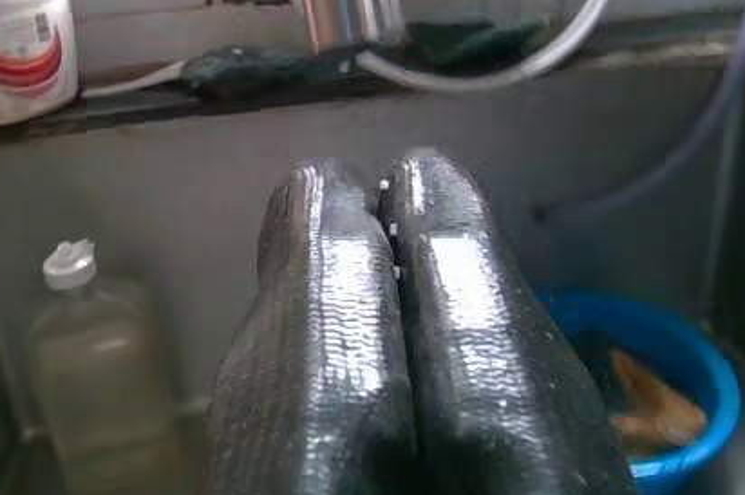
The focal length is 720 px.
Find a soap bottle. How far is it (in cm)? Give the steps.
Pixel: (94, 345)
Opposite edges: (32, 380), (160, 347)
Size in the image = √((160 − 32)² + (380 − 347)²) = 132 px
Actual size ≈ 7.7 cm
Distance = focal length × actual size ÷ size in the image = 720 × 7.7 ÷ 132 = 42.0 cm
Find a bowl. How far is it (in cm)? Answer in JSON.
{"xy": [662, 338], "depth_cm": 46.8}
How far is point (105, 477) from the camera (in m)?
0.453
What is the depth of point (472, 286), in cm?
6.6
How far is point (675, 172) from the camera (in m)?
0.492
